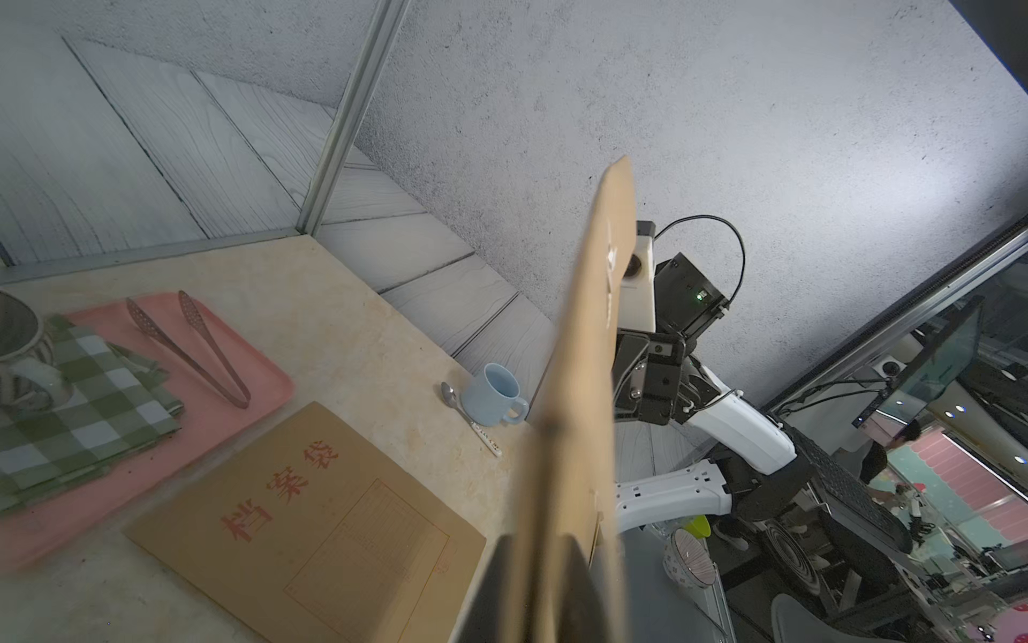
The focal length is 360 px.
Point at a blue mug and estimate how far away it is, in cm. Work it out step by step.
Position in the image: (490, 398)
Edges: (475, 421), (516, 380)
Span in the image = √((516 − 475)² + (421 − 380)²) = 58 px
True span ≈ 11.7 cm
Depth = focal length × true span / span in the image = 360 × 11.7 / 58 = 72.6 cm
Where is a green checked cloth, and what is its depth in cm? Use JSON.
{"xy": [101, 371], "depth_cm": 38.9}
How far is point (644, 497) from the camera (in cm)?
54.2
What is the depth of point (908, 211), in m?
0.575
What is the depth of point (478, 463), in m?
0.670
